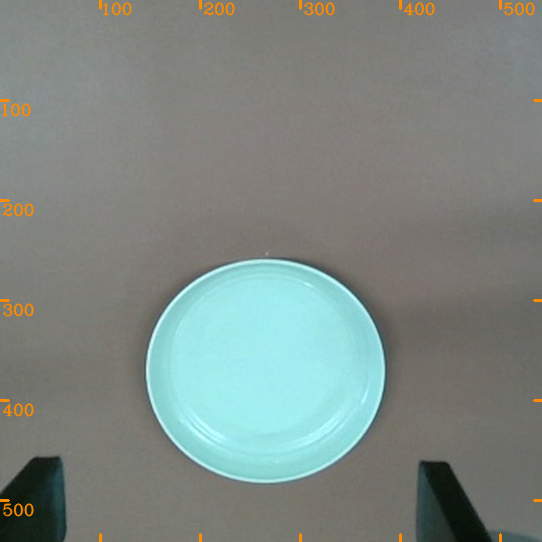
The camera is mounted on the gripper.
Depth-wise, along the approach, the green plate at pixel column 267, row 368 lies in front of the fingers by 14 inches.
